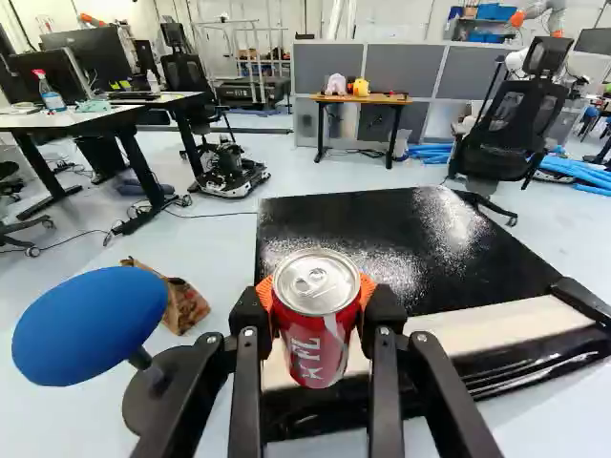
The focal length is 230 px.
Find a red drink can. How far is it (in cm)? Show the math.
Pixel: (317, 281)
Endpoints: (275, 316), (355, 319)
Apparent size = √((355 - 275)² + (319 - 316)²) = 80 px
Actual size ≈ 5.0 cm
Distance from the camera = focal length × actual size / apparent size = 230 × 5.0 / 80 = 14.4 cm
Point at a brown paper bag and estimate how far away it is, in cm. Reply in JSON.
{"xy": [187, 307], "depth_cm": 102.8}
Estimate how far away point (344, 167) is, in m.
2.723
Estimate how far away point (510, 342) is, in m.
0.260
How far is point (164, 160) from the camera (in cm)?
282.3
